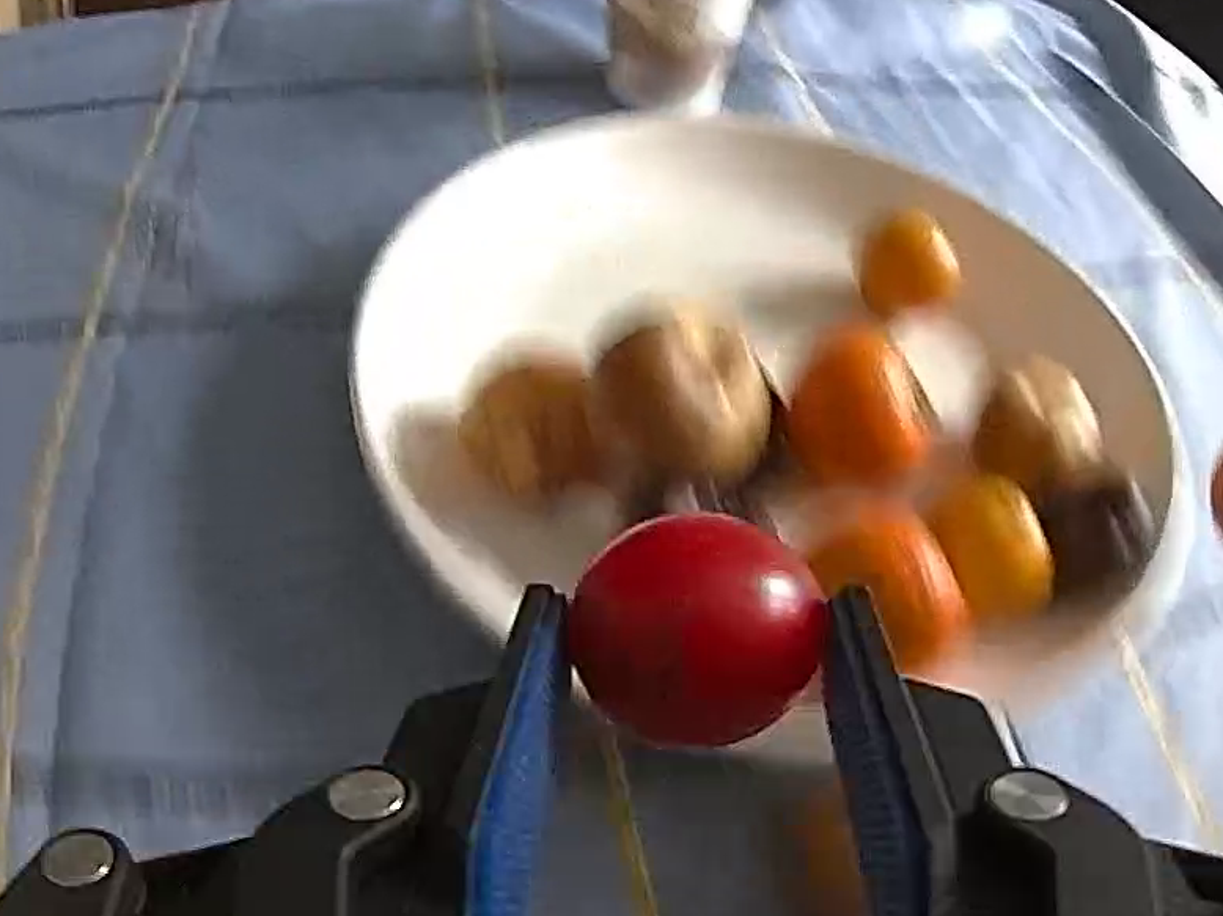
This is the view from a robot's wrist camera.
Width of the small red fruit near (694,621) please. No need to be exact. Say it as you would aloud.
three centimetres
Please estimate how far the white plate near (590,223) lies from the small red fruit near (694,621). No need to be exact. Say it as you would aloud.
twenty-five centimetres
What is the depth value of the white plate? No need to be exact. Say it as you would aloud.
thirty-five centimetres
